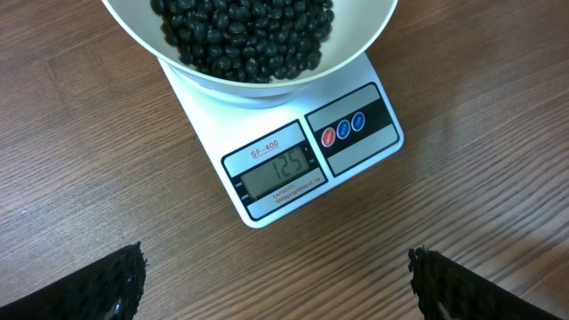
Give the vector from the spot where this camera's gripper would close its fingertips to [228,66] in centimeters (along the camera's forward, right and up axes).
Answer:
(9.3, -3.6, 9.5)

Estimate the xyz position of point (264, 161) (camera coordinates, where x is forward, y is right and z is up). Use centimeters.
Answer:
(22.1, -1.6, 0.0)

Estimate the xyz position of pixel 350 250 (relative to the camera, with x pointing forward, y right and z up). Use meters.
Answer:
(0.247, 0.056, -0.077)

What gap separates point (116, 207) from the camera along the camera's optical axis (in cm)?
22.2

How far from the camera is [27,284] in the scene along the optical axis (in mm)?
208

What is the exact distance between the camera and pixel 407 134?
0.264 m

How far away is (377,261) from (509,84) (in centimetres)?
22.2

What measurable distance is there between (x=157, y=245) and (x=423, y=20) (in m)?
0.314

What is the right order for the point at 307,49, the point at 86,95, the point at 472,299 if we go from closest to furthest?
1. the point at 472,299
2. the point at 307,49
3. the point at 86,95

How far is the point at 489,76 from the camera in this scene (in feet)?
0.928

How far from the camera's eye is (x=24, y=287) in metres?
0.208

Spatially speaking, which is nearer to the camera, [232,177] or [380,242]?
[232,177]

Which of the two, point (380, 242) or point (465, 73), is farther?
point (465, 73)

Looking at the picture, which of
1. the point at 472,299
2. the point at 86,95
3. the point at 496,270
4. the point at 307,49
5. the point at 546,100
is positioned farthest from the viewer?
the point at 546,100

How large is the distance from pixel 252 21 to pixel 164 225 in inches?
6.49

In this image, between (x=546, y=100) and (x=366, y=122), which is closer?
(x=366, y=122)

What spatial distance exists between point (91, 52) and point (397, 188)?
281mm

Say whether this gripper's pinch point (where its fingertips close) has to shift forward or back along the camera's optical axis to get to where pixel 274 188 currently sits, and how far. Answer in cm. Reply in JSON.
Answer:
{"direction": "forward", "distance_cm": 12.8}

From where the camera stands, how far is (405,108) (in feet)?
0.873

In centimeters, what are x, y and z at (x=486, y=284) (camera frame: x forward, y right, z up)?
(7.0, 4.9, -3.0)

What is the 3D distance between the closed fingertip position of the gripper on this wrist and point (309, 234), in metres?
0.152

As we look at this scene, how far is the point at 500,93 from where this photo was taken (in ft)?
0.929

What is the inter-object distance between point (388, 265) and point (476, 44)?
233 millimetres

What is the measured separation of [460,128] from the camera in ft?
0.896

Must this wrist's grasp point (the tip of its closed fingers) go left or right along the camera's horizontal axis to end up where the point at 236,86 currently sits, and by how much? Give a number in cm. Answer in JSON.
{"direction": "left", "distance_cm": 2.3}

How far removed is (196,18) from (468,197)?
275 mm

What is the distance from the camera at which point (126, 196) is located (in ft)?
0.733
